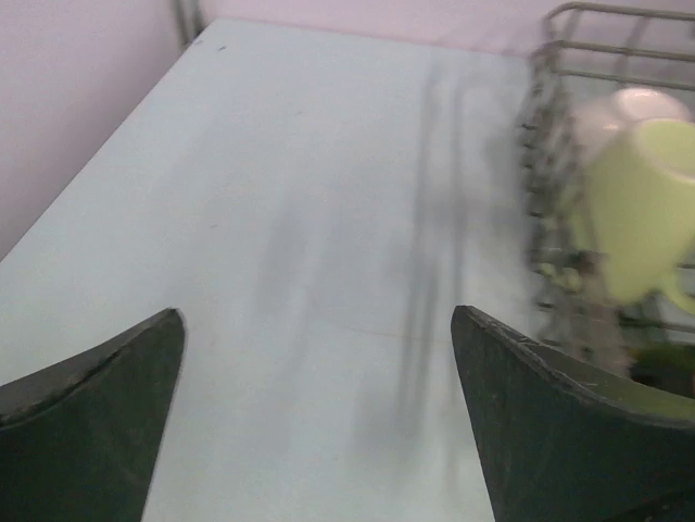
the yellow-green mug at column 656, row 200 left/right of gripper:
Right
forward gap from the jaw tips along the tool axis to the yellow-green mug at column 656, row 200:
11 centimetres
